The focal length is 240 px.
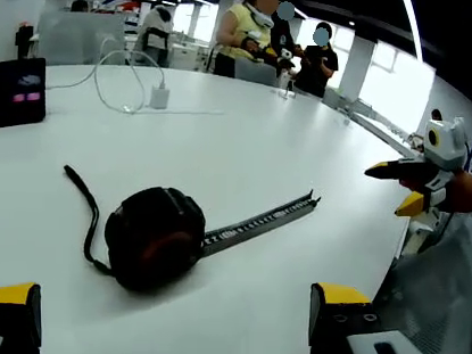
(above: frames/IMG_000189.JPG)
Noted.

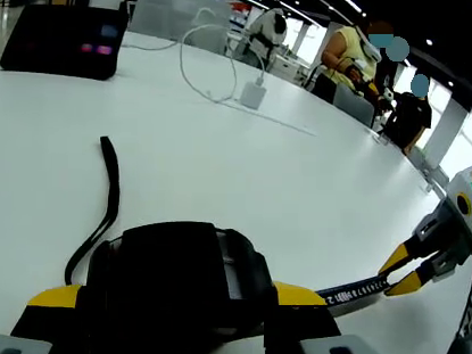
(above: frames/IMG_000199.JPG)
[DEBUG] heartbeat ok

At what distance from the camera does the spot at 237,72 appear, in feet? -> 2.6
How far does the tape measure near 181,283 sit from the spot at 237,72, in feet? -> 2.7
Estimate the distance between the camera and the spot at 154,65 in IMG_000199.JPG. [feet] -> 1.7
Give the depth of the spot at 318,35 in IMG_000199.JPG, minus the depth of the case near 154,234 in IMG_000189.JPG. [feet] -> 16.9
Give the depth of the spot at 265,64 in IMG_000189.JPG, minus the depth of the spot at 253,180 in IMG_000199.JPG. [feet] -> 4.2
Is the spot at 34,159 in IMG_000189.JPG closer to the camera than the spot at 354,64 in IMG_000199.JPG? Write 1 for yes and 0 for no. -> 1
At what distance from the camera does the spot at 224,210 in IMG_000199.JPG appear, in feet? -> 0.8
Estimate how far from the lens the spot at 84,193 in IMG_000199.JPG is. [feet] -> 0.6
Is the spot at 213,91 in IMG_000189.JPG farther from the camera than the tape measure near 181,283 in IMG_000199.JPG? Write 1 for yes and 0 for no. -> 1
